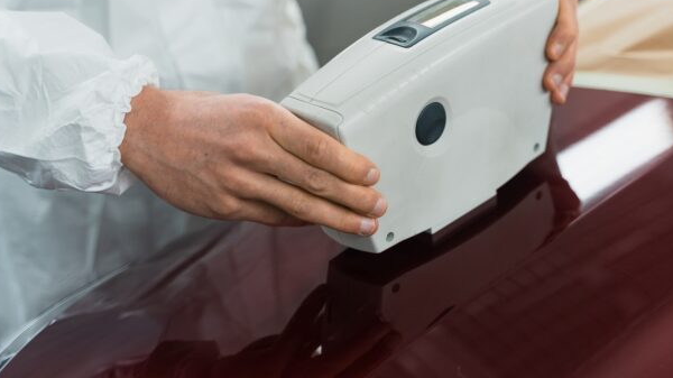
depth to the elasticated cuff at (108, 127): 97.6 cm
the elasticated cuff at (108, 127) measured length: 9.4 cm
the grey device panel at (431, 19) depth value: 102.6 cm
